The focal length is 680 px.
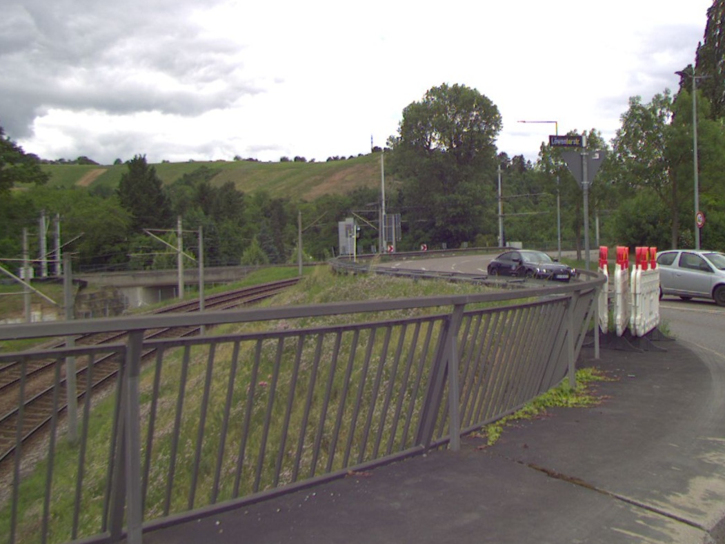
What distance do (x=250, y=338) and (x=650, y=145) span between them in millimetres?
24619

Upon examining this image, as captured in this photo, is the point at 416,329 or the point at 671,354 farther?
the point at 416,329

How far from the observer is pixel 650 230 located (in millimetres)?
53591

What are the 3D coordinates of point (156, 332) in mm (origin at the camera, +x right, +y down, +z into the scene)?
(-11782, 3309, 39958)

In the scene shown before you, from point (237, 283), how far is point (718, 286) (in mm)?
45852

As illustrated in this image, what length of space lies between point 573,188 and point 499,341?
38.0 meters

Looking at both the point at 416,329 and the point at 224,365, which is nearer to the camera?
the point at 416,329

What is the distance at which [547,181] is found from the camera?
47119mm

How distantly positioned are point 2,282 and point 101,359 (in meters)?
36.0

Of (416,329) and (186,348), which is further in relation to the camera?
(186,348)

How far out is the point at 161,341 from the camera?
37.7m

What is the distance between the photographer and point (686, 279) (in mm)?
19208

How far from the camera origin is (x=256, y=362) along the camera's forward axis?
19.1 meters

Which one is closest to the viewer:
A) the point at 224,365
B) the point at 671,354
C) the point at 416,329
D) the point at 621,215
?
the point at 671,354

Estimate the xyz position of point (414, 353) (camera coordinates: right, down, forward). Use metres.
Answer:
(0.95, 1.39, 12.33)

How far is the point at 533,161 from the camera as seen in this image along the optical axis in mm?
48966

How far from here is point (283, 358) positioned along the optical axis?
1807 cm

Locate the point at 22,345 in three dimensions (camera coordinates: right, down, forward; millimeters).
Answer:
(-17647, 3646, 36435)

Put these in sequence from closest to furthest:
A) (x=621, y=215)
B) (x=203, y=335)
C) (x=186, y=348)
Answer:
(x=186, y=348) < (x=203, y=335) < (x=621, y=215)

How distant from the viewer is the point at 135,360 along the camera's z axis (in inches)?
1358

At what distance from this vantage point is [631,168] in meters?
36.4

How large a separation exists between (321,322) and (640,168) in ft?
82.9

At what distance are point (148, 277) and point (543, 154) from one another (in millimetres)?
41788
